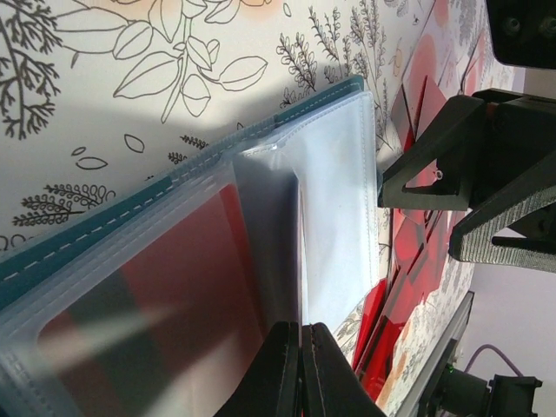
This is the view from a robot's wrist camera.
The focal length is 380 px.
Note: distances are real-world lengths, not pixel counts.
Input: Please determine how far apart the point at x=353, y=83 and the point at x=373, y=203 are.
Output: 51 millimeters
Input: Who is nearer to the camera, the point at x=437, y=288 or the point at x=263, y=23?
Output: the point at x=263, y=23
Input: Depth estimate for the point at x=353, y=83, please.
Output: 154 millimeters
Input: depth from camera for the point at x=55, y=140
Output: 70 millimeters
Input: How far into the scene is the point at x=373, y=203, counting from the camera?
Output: 158 millimeters
